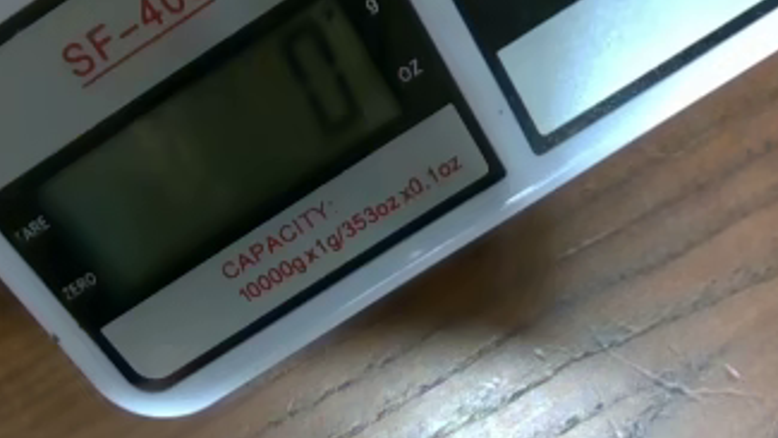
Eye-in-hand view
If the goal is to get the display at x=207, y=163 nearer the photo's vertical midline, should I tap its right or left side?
left
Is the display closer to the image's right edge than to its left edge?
no
